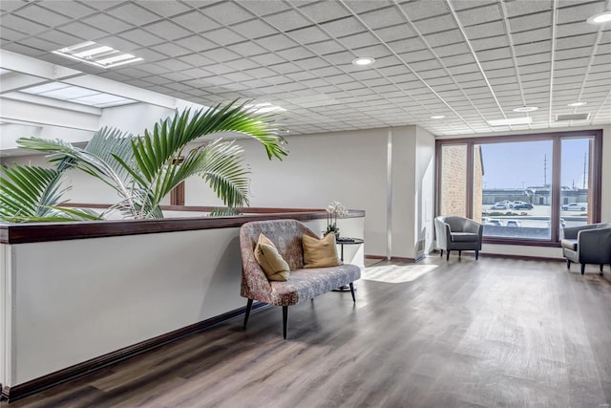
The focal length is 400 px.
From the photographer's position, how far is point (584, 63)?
149 inches

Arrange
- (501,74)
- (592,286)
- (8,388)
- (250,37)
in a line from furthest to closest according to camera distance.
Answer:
(592,286), (501,74), (250,37), (8,388)

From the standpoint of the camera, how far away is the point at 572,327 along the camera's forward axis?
343 centimetres

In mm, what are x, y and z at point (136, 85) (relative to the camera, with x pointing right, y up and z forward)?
(-2021, 1412, 4801)

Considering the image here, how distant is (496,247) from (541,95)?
12.2 ft

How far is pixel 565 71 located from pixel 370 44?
2.10 meters

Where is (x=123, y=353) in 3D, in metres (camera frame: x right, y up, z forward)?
(-1.17, -0.96, 2.58)

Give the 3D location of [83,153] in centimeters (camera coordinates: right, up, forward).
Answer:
(-148, 34, 268)

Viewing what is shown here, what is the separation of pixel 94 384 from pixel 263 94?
376 centimetres

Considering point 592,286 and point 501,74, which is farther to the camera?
point 592,286

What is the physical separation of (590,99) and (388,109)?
8.28ft

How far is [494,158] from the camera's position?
8023 millimetres

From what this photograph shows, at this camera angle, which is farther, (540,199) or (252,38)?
(540,199)

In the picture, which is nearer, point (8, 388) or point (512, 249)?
point (8, 388)

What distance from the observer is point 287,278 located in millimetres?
3227

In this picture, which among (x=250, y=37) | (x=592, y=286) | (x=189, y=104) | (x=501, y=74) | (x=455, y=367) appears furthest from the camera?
(x=189, y=104)

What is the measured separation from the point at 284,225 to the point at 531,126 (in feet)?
17.8

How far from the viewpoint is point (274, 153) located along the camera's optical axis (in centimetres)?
333

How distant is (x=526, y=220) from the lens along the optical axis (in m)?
7.69

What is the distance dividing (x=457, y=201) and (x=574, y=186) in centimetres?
200

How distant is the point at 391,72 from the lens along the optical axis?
4156 millimetres

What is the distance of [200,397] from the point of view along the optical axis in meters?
2.14

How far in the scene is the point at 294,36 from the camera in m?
3.30
